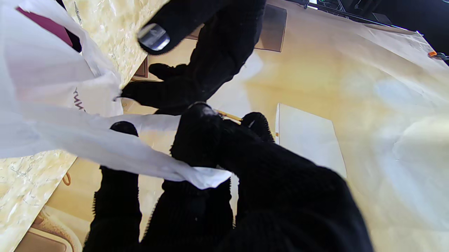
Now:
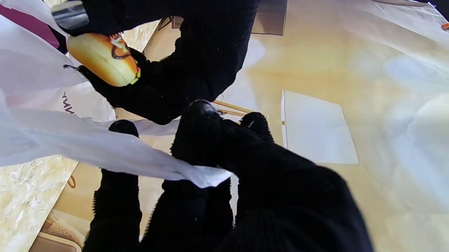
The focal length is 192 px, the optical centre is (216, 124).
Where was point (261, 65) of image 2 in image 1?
[258, 79]
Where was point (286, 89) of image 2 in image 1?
[281, 102]
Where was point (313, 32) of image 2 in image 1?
[309, 51]
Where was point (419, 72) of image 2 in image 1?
[405, 95]
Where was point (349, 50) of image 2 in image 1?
[342, 70]
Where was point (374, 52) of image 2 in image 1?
[365, 73]
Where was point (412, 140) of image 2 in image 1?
[398, 158]
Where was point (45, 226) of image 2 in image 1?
[36, 222]
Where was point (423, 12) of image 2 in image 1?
[411, 40]
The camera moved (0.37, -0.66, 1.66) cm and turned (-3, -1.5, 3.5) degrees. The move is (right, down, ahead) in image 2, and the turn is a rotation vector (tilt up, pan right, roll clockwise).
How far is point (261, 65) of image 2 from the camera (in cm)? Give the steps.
Match in image 1: (258, 79)
Lens distortion: small
Corrected for the turn = (258, 79) rotated by (3, 1.5, -3.5) degrees = (261, 65)
Disparity in x = 261 - 261 = 0 px, too small to triangulate
Estimated depth ≈ 55.5 cm
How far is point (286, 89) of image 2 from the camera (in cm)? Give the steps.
Match in image 1: (281, 102)
Lens distortion: small
Corrected for the turn = (281, 102) rotated by (3, 1.5, -3.5) degrees = (285, 87)
Disparity in y = 87 - 89 = -2 px, too small to triangulate
Estimated depth ≈ 52.0 cm
